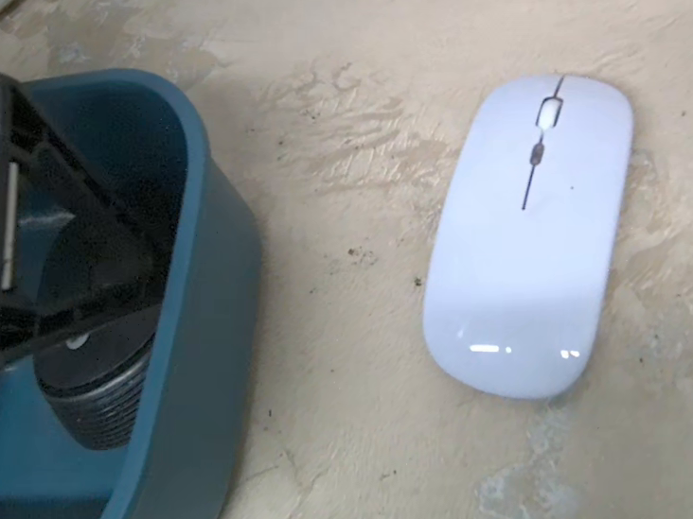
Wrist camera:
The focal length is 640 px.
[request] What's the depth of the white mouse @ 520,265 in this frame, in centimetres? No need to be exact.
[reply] 20
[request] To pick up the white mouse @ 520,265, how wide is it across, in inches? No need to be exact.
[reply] 2
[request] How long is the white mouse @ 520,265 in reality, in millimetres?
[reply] 107
